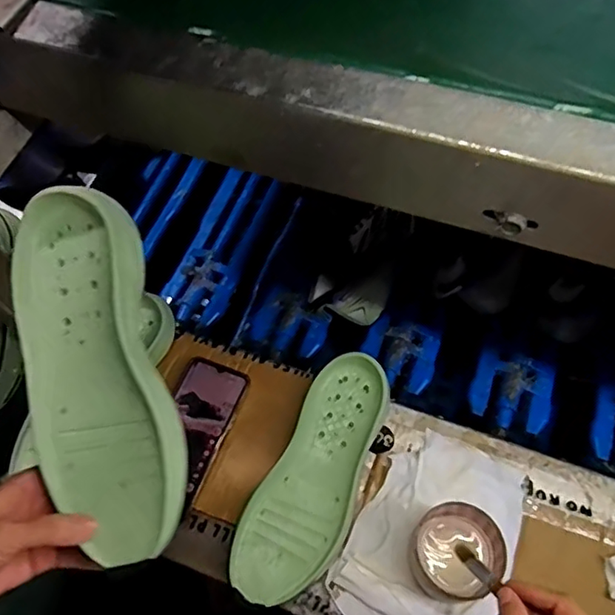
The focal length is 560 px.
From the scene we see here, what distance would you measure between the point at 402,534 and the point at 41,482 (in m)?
0.346

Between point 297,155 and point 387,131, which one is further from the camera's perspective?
point 297,155

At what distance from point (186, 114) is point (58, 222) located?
0.391 ft

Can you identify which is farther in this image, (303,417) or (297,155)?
(303,417)

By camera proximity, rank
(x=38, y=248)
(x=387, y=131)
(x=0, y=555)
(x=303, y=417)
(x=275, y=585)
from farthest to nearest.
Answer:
(x=303, y=417) > (x=275, y=585) > (x=38, y=248) > (x=0, y=555) > (x=387, y=131)

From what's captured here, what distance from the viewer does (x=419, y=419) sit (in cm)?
62.4

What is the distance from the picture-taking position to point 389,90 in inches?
12.88

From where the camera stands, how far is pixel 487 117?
315 mm

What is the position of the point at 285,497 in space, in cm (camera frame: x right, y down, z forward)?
(-2.2, 19.3, 57.1)

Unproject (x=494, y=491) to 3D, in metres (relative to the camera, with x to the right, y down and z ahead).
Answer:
(0.192, 0.189, 0.575)

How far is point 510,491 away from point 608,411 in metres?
0.175

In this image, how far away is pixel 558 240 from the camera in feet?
1.152

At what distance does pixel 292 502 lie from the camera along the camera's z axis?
0.570 meters

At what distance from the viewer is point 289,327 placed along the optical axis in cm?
71.2

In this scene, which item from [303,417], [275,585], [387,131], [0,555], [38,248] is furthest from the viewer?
[303,417]

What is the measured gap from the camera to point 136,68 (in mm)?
353

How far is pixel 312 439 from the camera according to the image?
0.592 metres

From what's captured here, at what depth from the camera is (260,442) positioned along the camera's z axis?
621mm

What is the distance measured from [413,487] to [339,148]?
37.9 cm

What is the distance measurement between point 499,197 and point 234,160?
187 millimetres

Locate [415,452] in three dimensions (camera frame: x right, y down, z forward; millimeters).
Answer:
(116, 156, 604)

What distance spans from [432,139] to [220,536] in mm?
458

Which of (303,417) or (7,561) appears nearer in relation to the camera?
(7,561)
